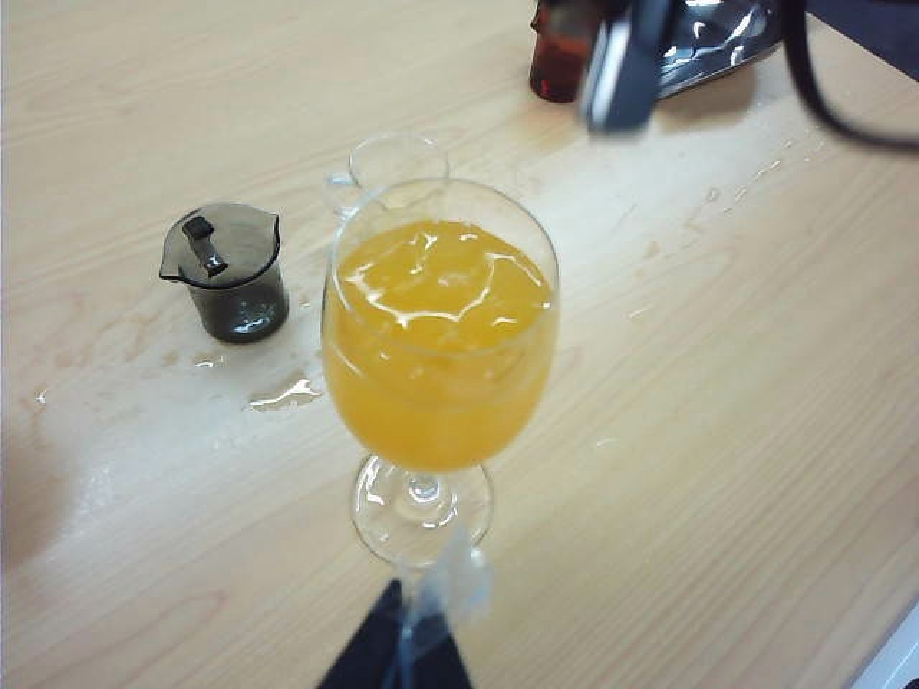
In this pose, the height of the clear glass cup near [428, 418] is 8 inches.
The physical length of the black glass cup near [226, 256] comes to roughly 3 inches.
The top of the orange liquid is 8 inches above the table.
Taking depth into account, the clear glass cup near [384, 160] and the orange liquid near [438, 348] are 13 inches apart.
